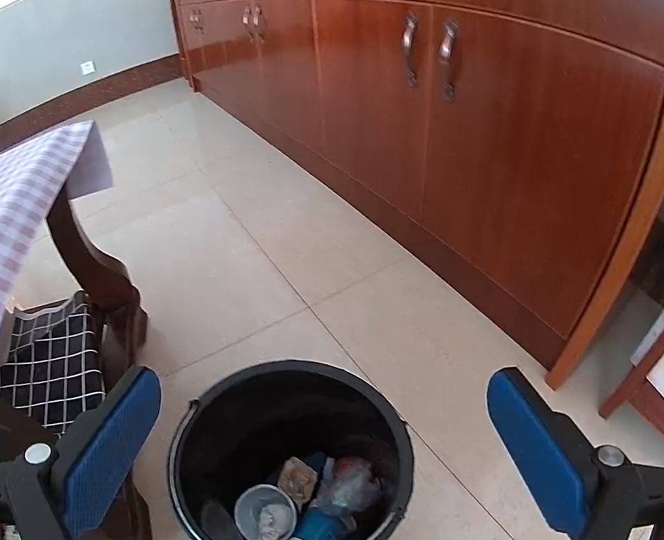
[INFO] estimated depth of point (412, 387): 66 centimeters.
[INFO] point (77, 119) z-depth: 210 centimeters.
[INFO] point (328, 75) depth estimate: 86 centimeters.
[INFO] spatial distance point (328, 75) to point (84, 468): 94 centimeters.
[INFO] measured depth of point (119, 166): 143 centimeters.
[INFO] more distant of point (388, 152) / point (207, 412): Point (388, 152).
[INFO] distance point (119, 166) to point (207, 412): 140 centimeters.
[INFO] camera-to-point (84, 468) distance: 6 centimeters.
